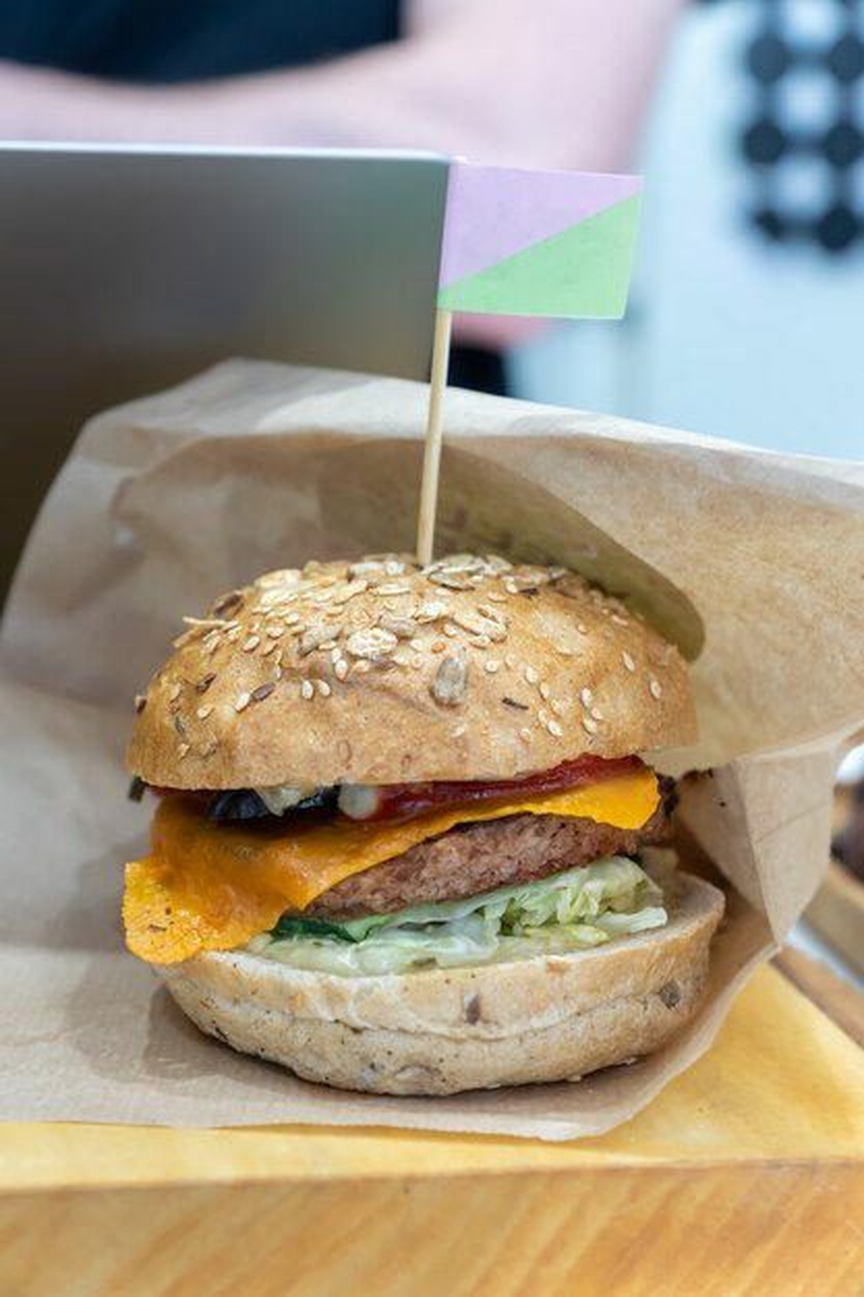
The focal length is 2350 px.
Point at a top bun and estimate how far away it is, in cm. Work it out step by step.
Location: (407, 678)
Edges: (137, 699), (680, 661)
Size in the image = √((680 − 137)² + (699 − 661)²) = 544 px
Actual size ≈ 10.5 cm
Depth = focal length × actual size / size in the image = 2350 × 10.5 / 544 = 45.4 cm
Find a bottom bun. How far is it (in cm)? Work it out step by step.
Location: (461, 1012)
Edges: (195, 1024), (705, 987)
Size in the image = √((705 − 195)² + (1024 − 987)²) = 511 px
Actual size ≈ 9.6 cm
Depth = focal length × actual size / size in the image = 2350 × 9.6 / 511 = 44.1 cm
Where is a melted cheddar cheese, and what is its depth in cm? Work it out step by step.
Location: (301, 860)
Edges: (123, 906), (653, 786)
Size in the image = √((653 − 123)² + (906 − 786)²) = 543 px
Actual size ≈ 10.5 cm
Depth = focal length × actual size / size in the image = 2350 × 10.5 / 543 = 45.4 cm
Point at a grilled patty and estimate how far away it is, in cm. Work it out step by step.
Location: (481, 862)
Edges: (307, 912), (668, 817)
Size in the image = √((668 − 307)² + (912 − 817)²) = 373 px
Actual size ≈ 7.2 cm
Depth = focal length × actual size / size in the image = 2350 × 7.2 / 373 = 45.4 cm
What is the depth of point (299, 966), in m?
0.45
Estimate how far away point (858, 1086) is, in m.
0.46
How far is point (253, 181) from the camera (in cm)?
53.5
